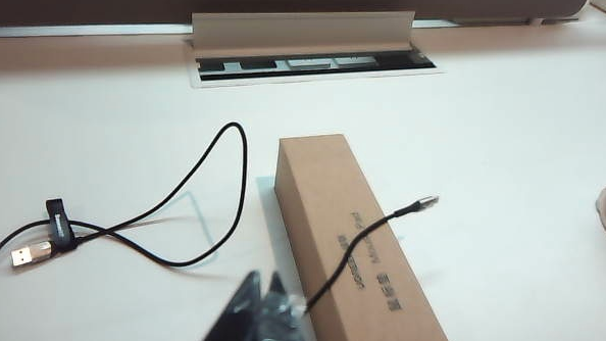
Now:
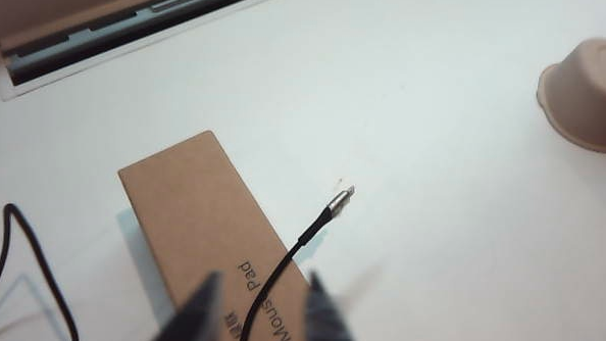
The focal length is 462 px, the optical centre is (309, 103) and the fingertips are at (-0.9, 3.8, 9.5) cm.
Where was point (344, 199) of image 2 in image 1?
[430, 202]
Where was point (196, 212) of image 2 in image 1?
[327, 176]
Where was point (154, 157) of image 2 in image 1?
[305, 138]
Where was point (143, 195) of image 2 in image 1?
[293, 156]
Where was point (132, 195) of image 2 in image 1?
[286, 154]
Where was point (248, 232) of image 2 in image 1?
[360, 197]
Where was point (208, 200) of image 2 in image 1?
[336, 172]
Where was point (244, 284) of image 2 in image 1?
[353, 223]
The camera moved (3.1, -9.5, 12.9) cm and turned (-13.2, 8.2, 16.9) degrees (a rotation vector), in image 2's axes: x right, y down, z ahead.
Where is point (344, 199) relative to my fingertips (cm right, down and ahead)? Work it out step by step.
In image 1: (430, 202)
Lens distortion: small
Corrected for the turn = (430, 202) rotated by (13.2, -8.2, -16.9) degrees = (368, 66)
Parallax in y = 66 − 199 = -133 px
Pixels from centre = 66 − 103 = -37 px
Depth = (focal length × move down − pixels from centre × move ahead) / parallax = (462 × (-9.5) − (-37) × 12.9) / (-133) = (-4389 − (-477.3)) / (-133) = -3911.7 / (-133) = 29.4 cm
Right of the camera = (x − centre x) × depth / focal length = (344 − 309) × 29.4 / 462 = 2.2 cm
Down from the camera = (y − centre y) × depth / focal length = (199 − 103) × 29.4 / 462 = 6.1 cm
Offset = (right, down, depth) − fingertips = (2.2, 6.1, 29.4) − (-0.9, 3.8, 9.5) = (3.1, 2.3, 19.9) cm
Would closing now pinch that exact spot? no
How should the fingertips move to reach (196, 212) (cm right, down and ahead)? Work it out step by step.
In image 1: (327, 176)
Lens distortion: small
Corrected for the turn = (327, 176) rotated by (13.2, -8.2, -16.9) degrees = (266, 72)
Parallax in y = 72 − 212 = -140 px
Pixels from centre = 72 − 103 = -31 px
Depth = (focal length × move down − pixels from centre × move ahead) / parallax = (462 × (-9.5) − (-31) × 12.9) / (-140) = (-4389 − (-399.9)) / (-140) = -3989.1 / (-140) = 28.5 cm
Right of the camera = (x − centre x) × depth / focal length = (196 − 309) × 28.5 / 462 = -7.0 cm
Down from the camera = (y − centre y) × depth / focal length = (212 − 103) × 28.5 / 462 = 6.7 cm
Offset = (right, down, depth) − fingertips = (-7.0, 6.7, 28.5) − (-0.9, 3.8, 9.5) = (-6.1, 2.9, 19.0) cm
Would closing now pinch that exact spot? no
